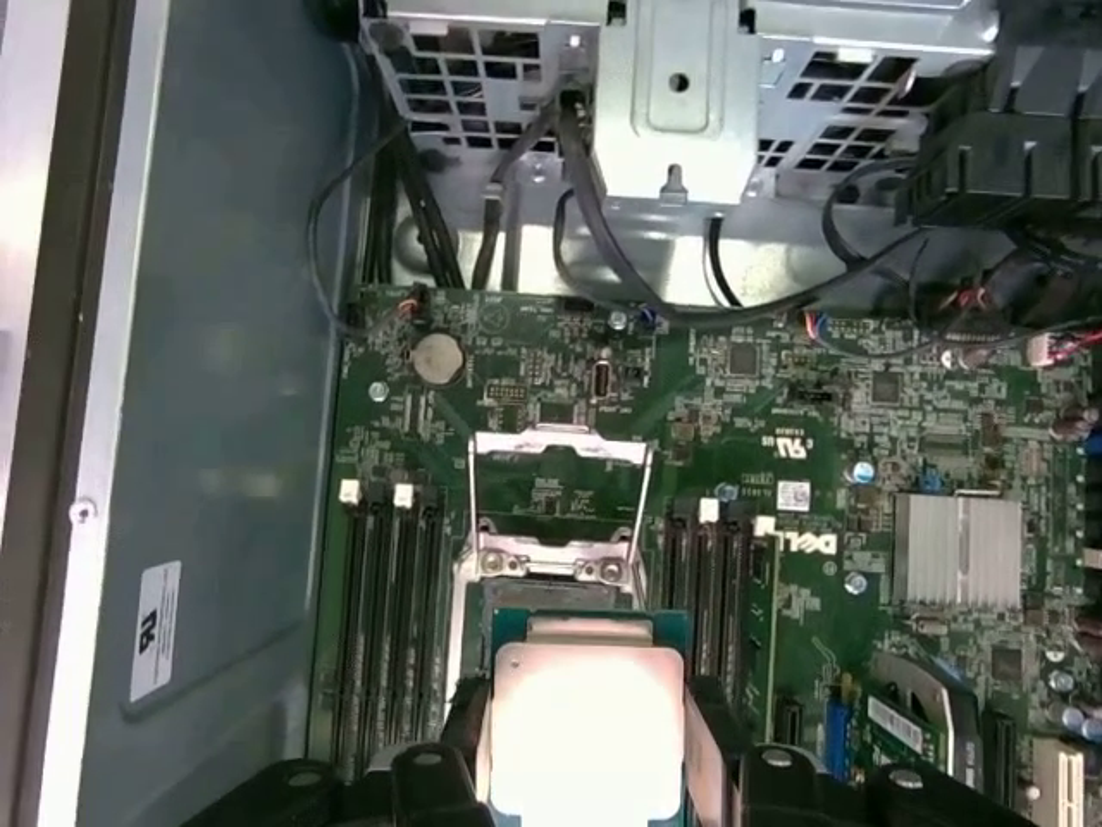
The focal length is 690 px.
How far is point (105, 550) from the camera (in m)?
0.124
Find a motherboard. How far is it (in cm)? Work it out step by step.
Position in the image: (858, 526)
Edges: (326, 529), (1084, 581)
Span in pixels = sqrt((1084 - 326)^2 + (581 - 529)^2) = 760 px
Actual span ≈ 30.1 cm
Distance = focal length * actual span / span in pixels = 690 * 30.1 / 760 = 27.3 cm
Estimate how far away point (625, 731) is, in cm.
14.9
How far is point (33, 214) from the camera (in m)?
0.303
